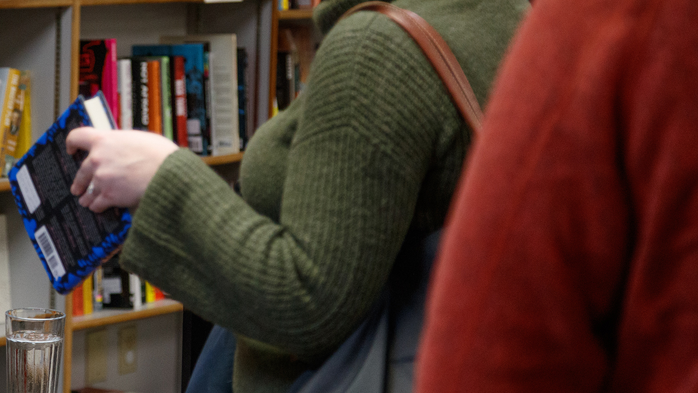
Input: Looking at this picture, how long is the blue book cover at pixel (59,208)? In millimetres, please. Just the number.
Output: 195
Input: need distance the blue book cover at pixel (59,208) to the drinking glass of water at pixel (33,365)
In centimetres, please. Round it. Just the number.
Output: 56
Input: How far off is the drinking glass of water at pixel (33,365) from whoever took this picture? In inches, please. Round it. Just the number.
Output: 94
